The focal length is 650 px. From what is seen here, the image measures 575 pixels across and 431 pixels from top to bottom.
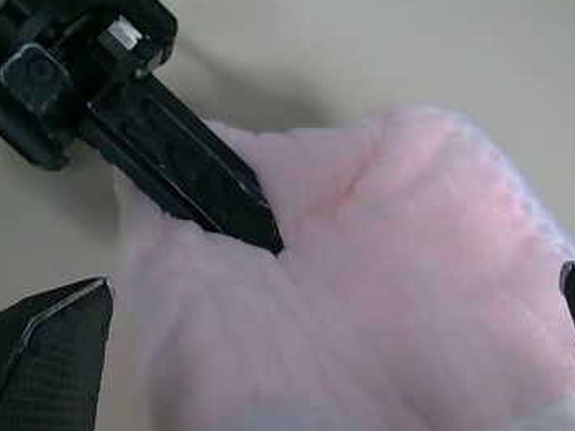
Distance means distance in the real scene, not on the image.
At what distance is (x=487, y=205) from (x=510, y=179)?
0.036 ft

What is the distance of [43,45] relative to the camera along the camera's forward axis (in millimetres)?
164

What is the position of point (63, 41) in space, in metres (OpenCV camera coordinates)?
(-0.058, -0.044, 0.168)

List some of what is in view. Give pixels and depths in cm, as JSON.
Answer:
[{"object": "towel", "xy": [415, 358], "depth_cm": 15.5}]

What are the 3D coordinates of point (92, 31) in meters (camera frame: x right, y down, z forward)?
(-0.052, -0.048, 0.174)

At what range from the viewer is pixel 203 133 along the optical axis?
182 mm

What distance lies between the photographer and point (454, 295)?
17.4 cm

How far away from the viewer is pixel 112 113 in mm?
174

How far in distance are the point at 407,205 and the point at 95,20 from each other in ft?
0.334

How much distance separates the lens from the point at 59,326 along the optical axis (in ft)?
0.258

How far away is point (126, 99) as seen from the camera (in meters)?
0.176

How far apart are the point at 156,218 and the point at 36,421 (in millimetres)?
111

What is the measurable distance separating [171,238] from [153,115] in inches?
1.34

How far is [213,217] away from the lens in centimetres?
17.7

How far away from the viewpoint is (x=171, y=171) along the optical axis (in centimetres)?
17.6
